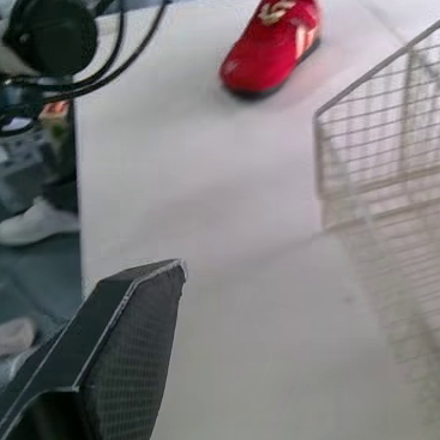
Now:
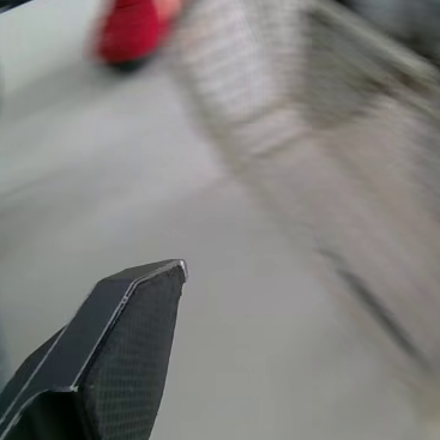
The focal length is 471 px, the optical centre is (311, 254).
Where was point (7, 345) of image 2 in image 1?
hidden
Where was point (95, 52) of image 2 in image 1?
[220, 76]
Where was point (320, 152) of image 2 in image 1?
[418, 232]
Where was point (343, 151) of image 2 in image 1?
out of view
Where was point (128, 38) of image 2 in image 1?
[258, 74]
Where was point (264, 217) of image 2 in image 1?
[354, 283]
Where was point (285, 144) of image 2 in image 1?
[386, 215]
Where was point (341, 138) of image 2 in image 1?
out of view
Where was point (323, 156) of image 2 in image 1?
[420, 236]
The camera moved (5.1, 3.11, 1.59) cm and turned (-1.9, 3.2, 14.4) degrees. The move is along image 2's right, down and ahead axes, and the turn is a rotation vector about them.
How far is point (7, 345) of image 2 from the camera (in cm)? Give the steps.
In image 1: hidden, so can't triangulate
Estimated depth ≈ 32.0 cm
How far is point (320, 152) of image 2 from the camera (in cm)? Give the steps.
In image 1: (418, 232)
Lens distortion: small
Without the rotation = (418, 232) rotated by (1.9, -3.2, -14.4) degrees = (381, 194)
Parallax in x = 381 − 320 = 61 px
Pixels from centre = 381 − 311 = 70 px
Depth = (focal length × move right − pixels from centre × move ahead) ÷ parallax = (471 × 5.1 − 70 × 1.59) ÷ 61 = (2402.1 − 111.3) ÷ 61 = 2290.8 ÷ 61 = 37.6 cm
